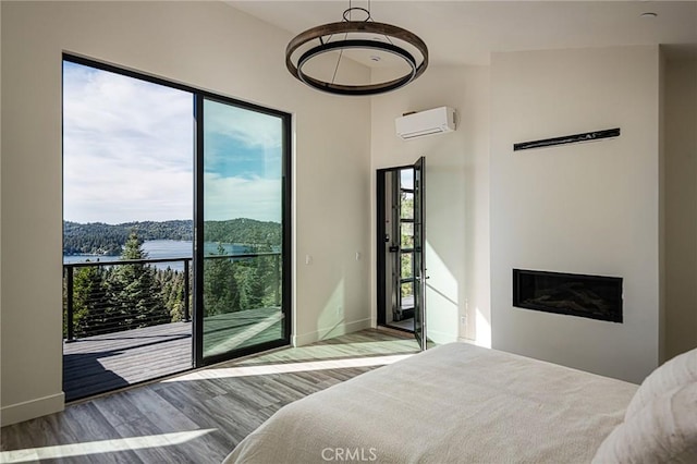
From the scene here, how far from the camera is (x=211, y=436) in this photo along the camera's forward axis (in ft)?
8.90

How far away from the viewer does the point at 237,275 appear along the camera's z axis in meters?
4.39

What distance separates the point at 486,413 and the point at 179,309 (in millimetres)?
4965

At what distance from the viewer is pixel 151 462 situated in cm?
242

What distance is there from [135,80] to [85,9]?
61 centimetres

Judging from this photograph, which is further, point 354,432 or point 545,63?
point 545,63

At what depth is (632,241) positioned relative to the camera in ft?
11.0

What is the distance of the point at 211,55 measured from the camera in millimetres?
4047

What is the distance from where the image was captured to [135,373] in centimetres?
401

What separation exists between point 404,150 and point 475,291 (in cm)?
196

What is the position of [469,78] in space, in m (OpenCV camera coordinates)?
(1.38, -1.73, 4.73)

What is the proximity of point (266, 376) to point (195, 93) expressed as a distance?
276 cm

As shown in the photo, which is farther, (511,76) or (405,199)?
(405,199)

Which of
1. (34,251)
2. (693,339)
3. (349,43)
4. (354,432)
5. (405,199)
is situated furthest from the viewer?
(405,199)

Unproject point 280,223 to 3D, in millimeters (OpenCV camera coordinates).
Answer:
(-783, -94, 4805)

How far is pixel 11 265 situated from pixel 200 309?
156cm

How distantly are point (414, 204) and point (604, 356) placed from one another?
8.31 feet

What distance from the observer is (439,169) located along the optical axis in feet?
16.4

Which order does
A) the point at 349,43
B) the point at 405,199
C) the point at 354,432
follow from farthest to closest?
the point at 405,199
the point at 349,43
the point at 354,432

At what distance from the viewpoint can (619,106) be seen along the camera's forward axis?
3.42 m

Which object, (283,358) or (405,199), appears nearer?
(283,358)

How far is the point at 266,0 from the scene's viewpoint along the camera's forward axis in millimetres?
3975

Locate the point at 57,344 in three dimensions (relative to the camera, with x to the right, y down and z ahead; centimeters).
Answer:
(-216, 84, 310)
